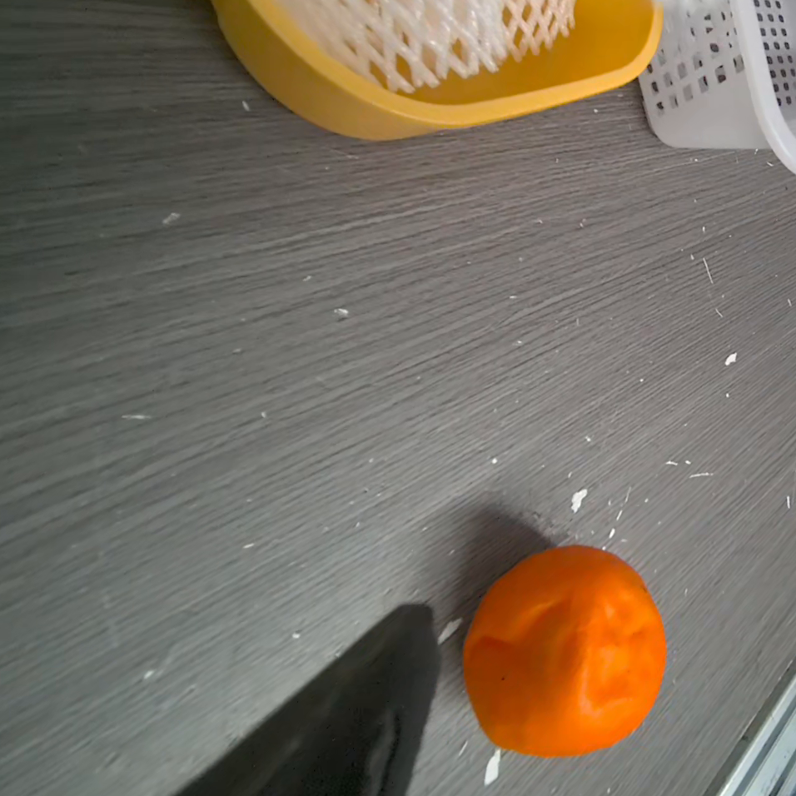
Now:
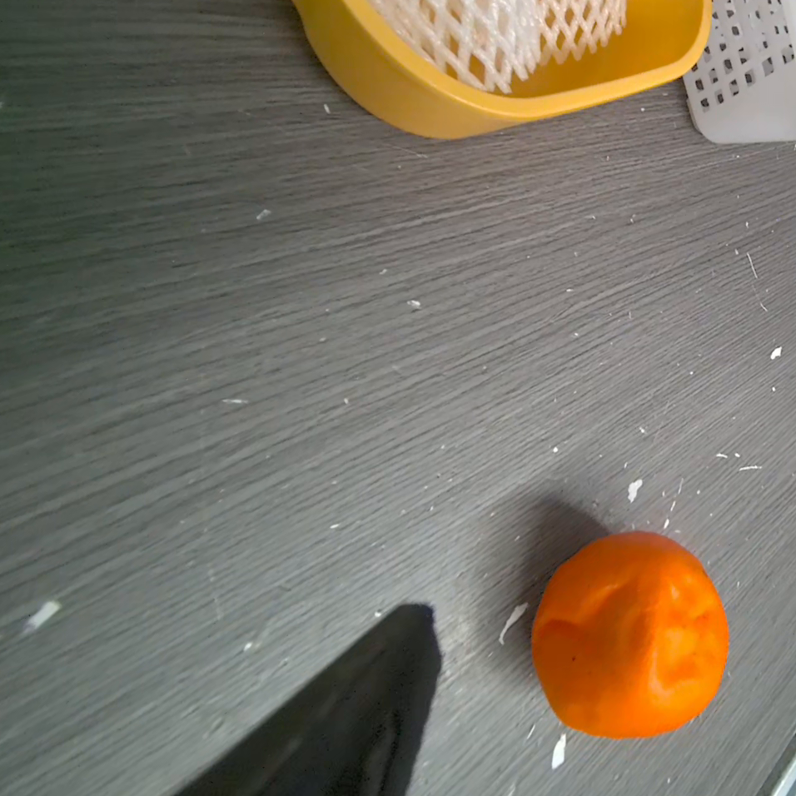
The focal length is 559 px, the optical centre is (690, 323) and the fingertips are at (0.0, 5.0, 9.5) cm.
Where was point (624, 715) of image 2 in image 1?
[553, 735]
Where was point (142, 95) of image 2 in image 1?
[29, 88]
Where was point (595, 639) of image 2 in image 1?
[526, 658]
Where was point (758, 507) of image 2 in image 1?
[708, 514]
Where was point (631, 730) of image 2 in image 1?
[561, 749]
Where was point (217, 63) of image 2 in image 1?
[118, 55]
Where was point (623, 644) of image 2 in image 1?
[554, 664]
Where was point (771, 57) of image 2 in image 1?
[723, 65]
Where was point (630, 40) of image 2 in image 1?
[578, 43]
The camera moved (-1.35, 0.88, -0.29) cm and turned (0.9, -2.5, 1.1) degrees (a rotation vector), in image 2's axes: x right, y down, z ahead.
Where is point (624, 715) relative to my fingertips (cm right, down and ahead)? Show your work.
In image 1: (553, 735)
Lens distortion: small
Corrected for the turn = (553, 735) rotated by (-0.9, 2.5, -1.1) degrees = (585, 747)
Parallax in x = 585 − 624 = -39 px
Pixels from centre = 585 − 690 = -105 px
Depth = (focal length × move right − pixels from centre × move ahead) / parallax = (559 × (-1.35) − (-105) × (-0.29)) / (-39) = (-754.65 − 30.45) / (-39) = -785.1 / (-39) = 20.1 cm
Right of the camera ≈ -2.4 cm
Down from the camera ≈ 13.3 cm
From the fingertips = (right, down, depth) − fingertips = (-2.4, 13.3, 20.1) − (0.0, 5.0, 9.5) = (-2.4, 8.3, 10.6) cm
Between the fingers? no
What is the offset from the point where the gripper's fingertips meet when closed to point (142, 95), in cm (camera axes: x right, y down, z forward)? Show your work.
In image 1: (29, 88)
Lens distortion: small
Corrected for the turn = (29, 88) rotated by (-0.9, 2.5, -1.1) degrees = (84, 121)
Parallax in x = 84 − 142 = -58 px
Pixels from centre = 84 − 690 = -606 px
Depth = (focal length × move right − pixels from centre × move ahead) / parallax = (559 × (-1.35) − (-606) × (-0.29)) / (-58) = (-754.65 − 175.74) / (-58) = -930.39 / (-58) = 16.0 cm
Right of the camera ≈ -15.8 cm
Down from the camera ≈ -6.1 cm
From the fingertips = (right, down, depth) − fingertips = (-15.8, -6.1, 16.0) − (0.0, 5.0, 9.5) = (-15.8, -11.1, 6.5) cm
Between the fingers? no
